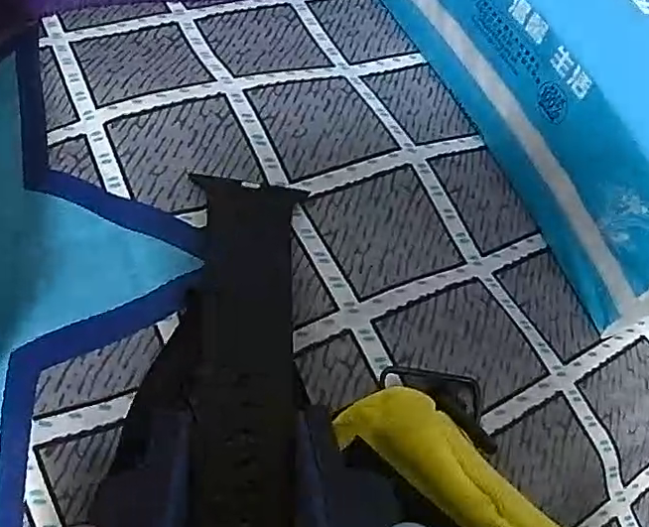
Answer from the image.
<question>I'd like the distance from the camera to the surface at (59, 252). (in cm)</question>
<answer>14.0 centimetres</answer>
<question>Please estimate how far the black strap at (242, 374) lies from the light blue star at (54, 255). (in cm)</question>
<answer>5.9 centimetres</answer>
<question>How far away does the light blue star at (54, 255) sit from the point where this was shot, in cm?</question>
<answer>13.9 centimetres</answer>
<question>What's the z-distance of the surface at (590, 150) from the camera, in cm?</question>
<answer>14.7 centimetres</answer>
<question>Please compare the surface at (603, 26) and the black strap at (242, 374) and say which is nearer to the camera.</question>
<answer>the black strap at (242, 374)</answer>
